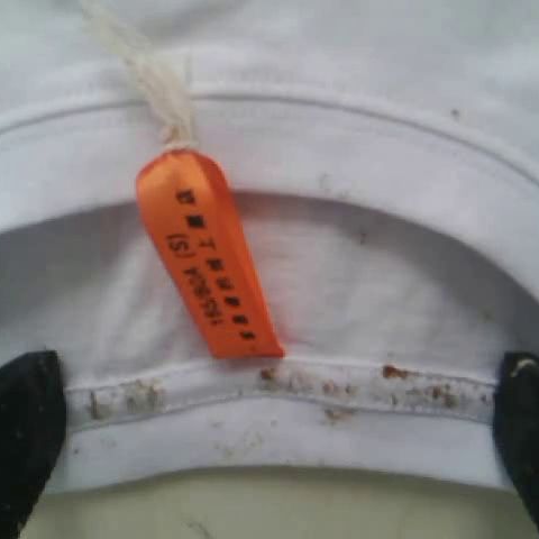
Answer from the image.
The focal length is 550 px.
- What's the left-right separation from the fingertips to the orange tag at 188,212?
- 1.7 centimetres to the left
- What's the left-right separation from the fingertips to the white T-shirt at 428,157?
a. 2.7 centimetres to the right b. 2.7 centimetres to the left
- a. 2.7 centimetres to the right
- How far is the white T-shirt at 428,157 from where the picture was taken?
a. 10.4 centimetres b. 15.1 centimetres c. 22.0 centimetres d. 7.1 centimetres
- a. 10.4 centimetres
- As viewed from the wrist camera, by how much is the white T-shirt at 428,157 above or below the gripper's line?
a. 5.1 centimetres down b. 5.1 centimetres up
- b. 5.1 centimetres up
